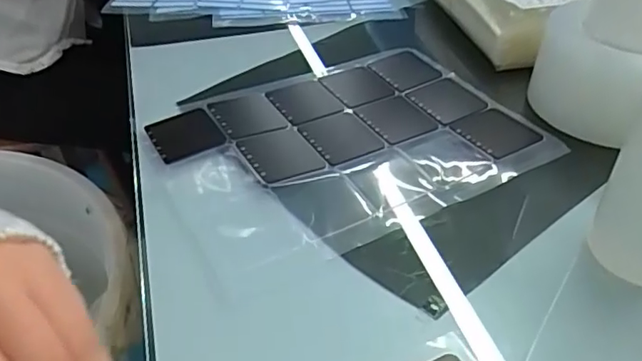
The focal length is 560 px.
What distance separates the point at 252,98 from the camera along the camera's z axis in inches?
18.49

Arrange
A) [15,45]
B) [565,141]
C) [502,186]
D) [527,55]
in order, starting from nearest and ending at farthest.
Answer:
[502,186]
[565,141]
[527,55]
[15,45]

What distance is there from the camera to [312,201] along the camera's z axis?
1.236 ft

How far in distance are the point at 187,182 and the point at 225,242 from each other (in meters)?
0.068

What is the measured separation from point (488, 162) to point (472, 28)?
190 mm

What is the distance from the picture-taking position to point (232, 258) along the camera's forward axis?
334 mm

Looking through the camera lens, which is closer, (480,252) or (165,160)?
(480,252)

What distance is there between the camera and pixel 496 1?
0.503 meters

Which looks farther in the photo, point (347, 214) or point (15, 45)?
point (15, 45)

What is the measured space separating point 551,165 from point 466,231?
0.328 feet

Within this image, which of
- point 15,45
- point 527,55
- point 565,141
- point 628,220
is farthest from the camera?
point 15,45

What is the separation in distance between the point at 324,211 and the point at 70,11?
84.8 cm

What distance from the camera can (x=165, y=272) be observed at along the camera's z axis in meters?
0.325

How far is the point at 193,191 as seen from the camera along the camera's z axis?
1.260 ft

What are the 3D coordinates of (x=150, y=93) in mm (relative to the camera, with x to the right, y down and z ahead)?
(-184, -94, 605)

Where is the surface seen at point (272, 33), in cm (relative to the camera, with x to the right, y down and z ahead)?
(-5.0, -15.0, 57.1)

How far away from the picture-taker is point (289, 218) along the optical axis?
36.0cm

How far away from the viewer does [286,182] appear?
1.272 ft

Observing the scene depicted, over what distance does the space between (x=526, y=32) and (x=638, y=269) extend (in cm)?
23.8

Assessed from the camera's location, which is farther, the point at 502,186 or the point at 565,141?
the point at 565,141

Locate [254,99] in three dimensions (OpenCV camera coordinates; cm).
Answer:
(-5.6, -6.8, 46.9)

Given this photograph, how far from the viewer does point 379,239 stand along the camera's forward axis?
352 millimetres

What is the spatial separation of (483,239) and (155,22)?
429 mm
